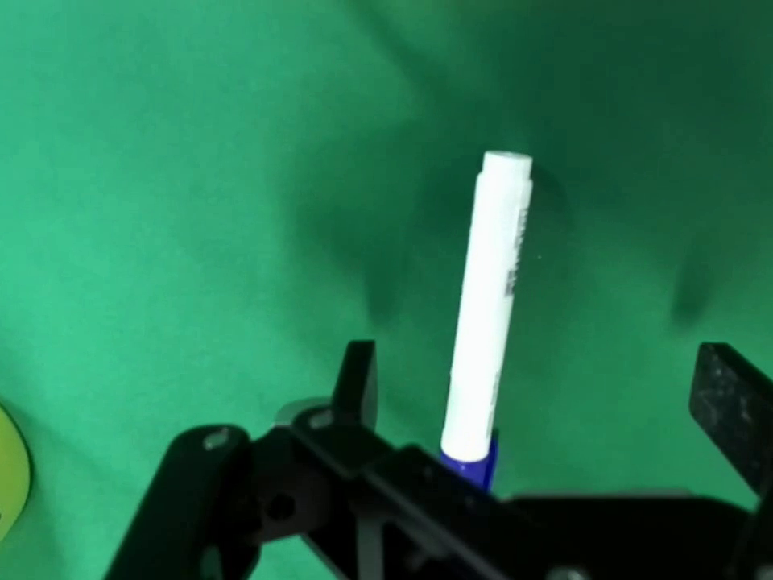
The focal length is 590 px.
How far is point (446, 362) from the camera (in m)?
0.189
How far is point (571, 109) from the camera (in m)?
0.162
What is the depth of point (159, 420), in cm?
18.9
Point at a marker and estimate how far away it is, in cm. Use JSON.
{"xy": [502, 184], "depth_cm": 15.5}
